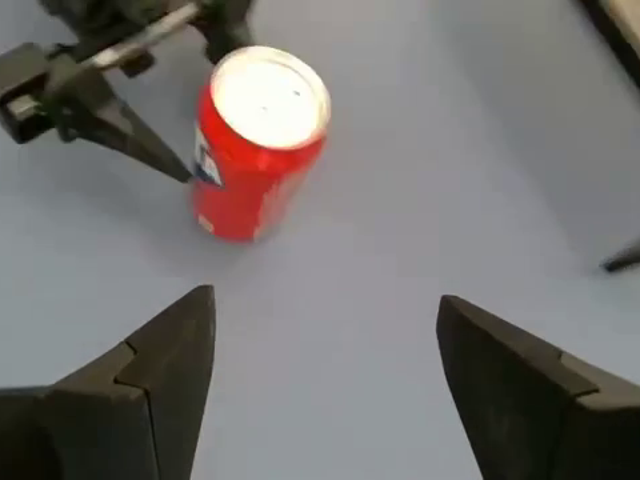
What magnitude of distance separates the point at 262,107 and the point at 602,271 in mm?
346

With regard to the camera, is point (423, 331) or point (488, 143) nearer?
point (423, 331)

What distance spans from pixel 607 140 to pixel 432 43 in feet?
0.678

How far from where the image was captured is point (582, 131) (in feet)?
1.492

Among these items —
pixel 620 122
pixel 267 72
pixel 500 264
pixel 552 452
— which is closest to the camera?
pixel 552 452

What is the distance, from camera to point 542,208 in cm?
39.4

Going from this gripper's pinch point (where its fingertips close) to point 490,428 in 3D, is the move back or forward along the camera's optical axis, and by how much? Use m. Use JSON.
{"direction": "back", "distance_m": 0.024}

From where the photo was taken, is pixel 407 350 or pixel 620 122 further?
pixel 620 122

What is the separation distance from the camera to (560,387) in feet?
0.225

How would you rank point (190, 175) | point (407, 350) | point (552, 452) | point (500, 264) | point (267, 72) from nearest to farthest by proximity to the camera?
point (552, 452) < point (267, 72) < point (190, 175) < point (407, 350) < point (500, 264)

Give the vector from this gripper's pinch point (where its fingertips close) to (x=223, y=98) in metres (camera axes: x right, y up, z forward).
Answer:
(-0.045, 0.079, 0.070)

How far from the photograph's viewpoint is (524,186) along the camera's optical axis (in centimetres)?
39.9

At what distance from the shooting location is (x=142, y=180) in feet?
0.948

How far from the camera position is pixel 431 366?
0.306 metres

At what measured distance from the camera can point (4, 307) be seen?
23.4 centimetres

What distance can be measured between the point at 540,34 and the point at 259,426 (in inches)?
19.87

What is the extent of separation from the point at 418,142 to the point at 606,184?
0.200 metres

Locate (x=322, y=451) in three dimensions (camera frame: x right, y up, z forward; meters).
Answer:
(0.001, -0.128, 0.262)

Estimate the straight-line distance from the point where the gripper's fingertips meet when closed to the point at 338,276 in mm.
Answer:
201

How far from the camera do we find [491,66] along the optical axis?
453 mm

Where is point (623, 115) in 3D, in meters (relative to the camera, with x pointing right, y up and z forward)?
(0.325, 0.134, 0.484)

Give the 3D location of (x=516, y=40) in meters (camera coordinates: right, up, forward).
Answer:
(0.211, 0.215, 0.480)

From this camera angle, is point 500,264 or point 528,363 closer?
point 528,363

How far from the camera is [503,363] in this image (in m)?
0.082

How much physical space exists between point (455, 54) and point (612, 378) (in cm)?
43.3

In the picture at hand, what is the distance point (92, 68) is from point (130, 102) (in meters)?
0.097

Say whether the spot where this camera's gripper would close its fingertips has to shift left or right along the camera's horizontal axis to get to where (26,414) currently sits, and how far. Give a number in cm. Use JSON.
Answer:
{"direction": "left", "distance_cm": 2.8}
